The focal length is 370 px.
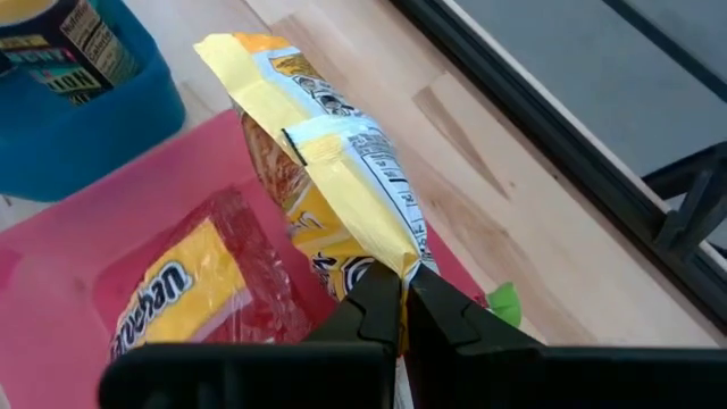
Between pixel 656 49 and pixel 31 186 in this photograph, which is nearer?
pixel 31 186

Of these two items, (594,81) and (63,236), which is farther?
(594,81)

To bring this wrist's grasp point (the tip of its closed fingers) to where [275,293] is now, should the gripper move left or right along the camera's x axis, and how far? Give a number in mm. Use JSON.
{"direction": "left", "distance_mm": 44}

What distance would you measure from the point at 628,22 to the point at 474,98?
1670mm

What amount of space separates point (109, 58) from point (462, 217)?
0.771ft

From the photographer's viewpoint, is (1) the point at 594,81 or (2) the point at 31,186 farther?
(1) the point at 594,81

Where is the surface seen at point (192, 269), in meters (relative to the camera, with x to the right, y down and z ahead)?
(-0.065, 0.024, 0.139)

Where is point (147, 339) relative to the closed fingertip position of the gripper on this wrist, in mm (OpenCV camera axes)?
(-97, 34, 36)

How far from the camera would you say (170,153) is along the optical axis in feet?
0.626

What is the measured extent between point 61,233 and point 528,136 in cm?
29.8

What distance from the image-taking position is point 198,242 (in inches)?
5.53

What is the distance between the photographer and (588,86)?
53.16 inches

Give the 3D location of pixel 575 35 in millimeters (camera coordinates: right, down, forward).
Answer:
(817, -666, 1422)

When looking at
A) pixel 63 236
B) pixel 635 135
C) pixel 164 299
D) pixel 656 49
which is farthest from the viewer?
pixel 656 49

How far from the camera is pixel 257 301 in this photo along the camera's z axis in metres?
0.135

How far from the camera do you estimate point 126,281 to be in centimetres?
22.6

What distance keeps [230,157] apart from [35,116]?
154 mm

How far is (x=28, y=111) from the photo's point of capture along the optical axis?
0.256 m

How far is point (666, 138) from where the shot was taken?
131.0cm

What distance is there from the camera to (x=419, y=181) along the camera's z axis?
261 millimetres

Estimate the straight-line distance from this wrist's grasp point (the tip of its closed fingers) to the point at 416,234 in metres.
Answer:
0.016

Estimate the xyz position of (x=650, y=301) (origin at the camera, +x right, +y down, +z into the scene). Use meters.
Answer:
(0.191, 0.063, 0.245)

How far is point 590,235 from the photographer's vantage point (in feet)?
0.842

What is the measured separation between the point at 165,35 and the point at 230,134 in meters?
0.140

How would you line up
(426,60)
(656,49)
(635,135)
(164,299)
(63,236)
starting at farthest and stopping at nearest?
(656,49) > (635,135) > (426,60) > (63,236) > (164,299)

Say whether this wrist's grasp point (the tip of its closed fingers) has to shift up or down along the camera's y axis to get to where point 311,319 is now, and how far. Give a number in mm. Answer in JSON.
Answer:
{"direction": "down", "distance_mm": 23}

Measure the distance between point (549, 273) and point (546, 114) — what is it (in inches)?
4.43
